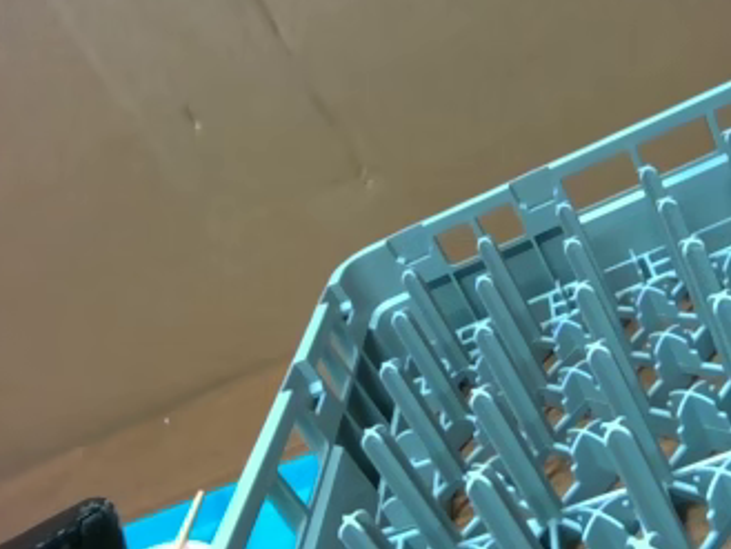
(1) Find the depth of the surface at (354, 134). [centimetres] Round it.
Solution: approx. 59 cm
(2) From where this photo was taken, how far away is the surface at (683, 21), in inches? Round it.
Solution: approx. 20 in
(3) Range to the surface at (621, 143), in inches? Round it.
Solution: approx. 17 in
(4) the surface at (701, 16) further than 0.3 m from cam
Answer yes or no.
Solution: yes
